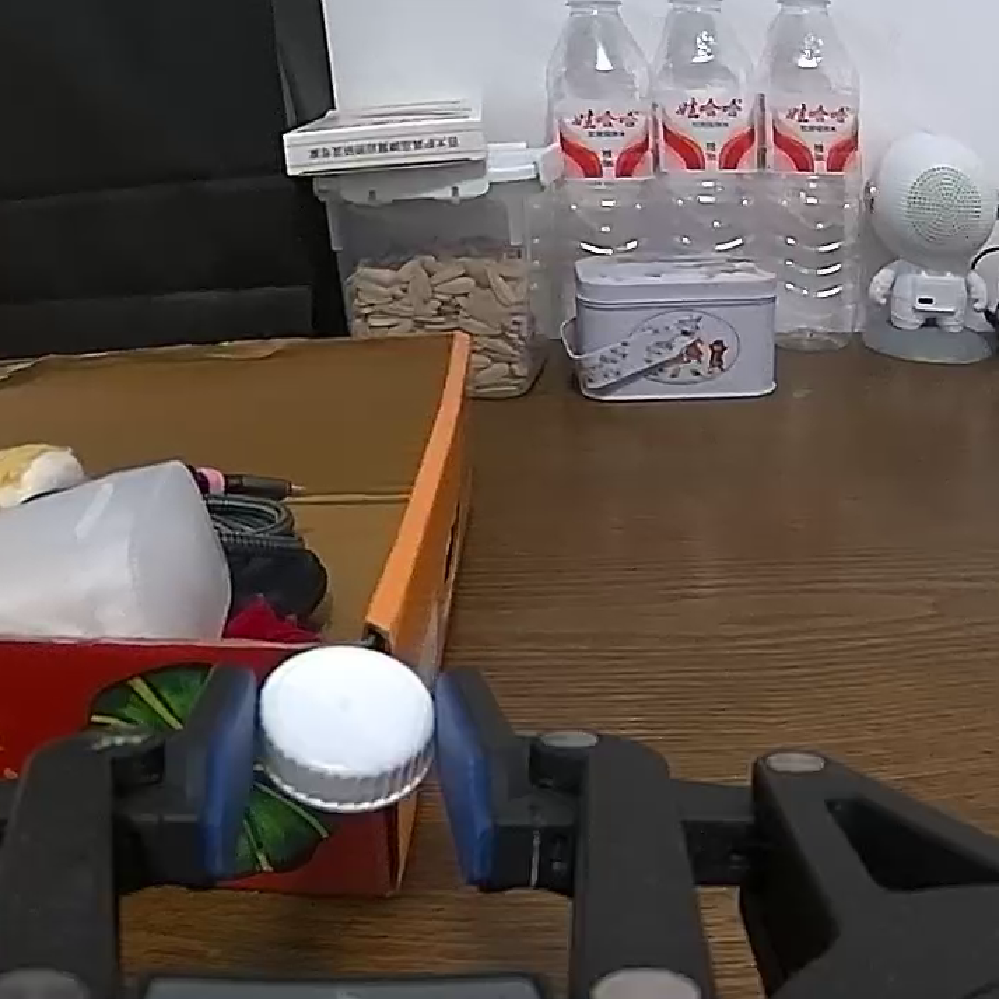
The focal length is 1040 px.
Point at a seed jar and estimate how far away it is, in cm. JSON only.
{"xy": [440, 290], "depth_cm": 52.9}
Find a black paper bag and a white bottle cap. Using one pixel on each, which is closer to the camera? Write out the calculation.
Black paper bag: at (107, 95), depth ≈ 54.9 cm
White bottle cap: at (347, 725), depth ≈ 12.9 cm
Comparison: 12.9 < 54.9
Closer to the camera: white bottle cap
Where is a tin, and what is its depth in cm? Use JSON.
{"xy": [670, 325], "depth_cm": 50.5}
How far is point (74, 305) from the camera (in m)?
0.592
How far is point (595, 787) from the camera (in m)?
0.088
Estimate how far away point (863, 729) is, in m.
0.250
